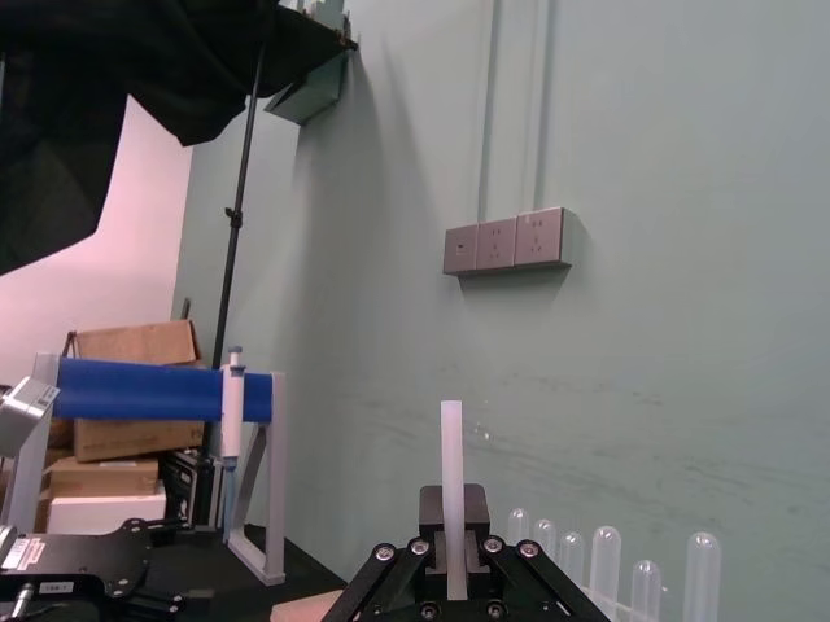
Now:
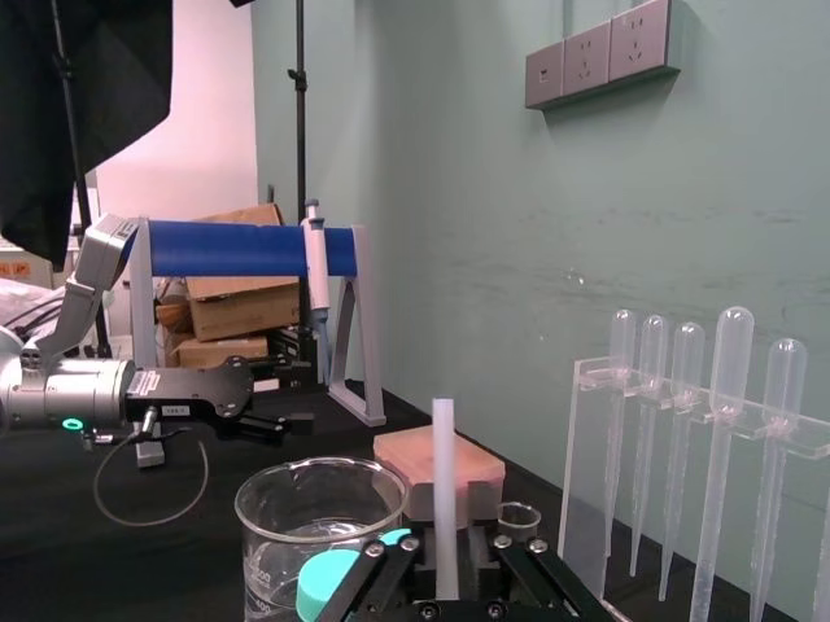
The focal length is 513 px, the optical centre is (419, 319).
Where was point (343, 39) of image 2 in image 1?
[280, 181]
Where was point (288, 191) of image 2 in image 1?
[205, 308]
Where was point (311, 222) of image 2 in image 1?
[232, 369]
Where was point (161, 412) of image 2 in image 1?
[38, 590]
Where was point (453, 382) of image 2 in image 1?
[355, 528]
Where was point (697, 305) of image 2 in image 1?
[587, 470]
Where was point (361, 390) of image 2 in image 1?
[261, 541]
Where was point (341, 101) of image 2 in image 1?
[272, 235]
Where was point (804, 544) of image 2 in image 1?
out of view
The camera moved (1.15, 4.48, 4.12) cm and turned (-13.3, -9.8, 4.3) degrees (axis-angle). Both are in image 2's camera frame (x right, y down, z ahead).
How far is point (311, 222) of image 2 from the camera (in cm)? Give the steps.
Match in image 1: (232, 369)
Lens distortion: small
Without the rotation = (232, 369) rotated by (13.3, 9.8, -4.3) degrees = (326, 260)
Parallax in y = 260 - 222 = 38 px
Pixels from centre = 260 - 319 = -59 px
Depth = (focal length * move down - pixels from centre * move ahead) / parallax = (513 * 4.48 - (-59) * 4.12) / 38 = (2298.24 - (-243.08)) / 38 = 2541.32 / 38 = 66.9 cm
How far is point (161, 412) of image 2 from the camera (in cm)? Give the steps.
Match in image 1: (38, 590)
Lens distortion: small
Without the rotation = (38, 590) rotated by (13.3, 9.8, -4.3) degrees = (198, 454)
Parallax in y = 454 - 412 = 42 px
Pixels from centre = 454 - 319 = 135 px
Depth = (focal length * move down - pixels from centre * move ahead) / parallax = (513 * 4.48 - 135 * 4.12) / 42 = (2298.24 - 556.2) / 42 = 1742.04 / 42 = 41.5 cm
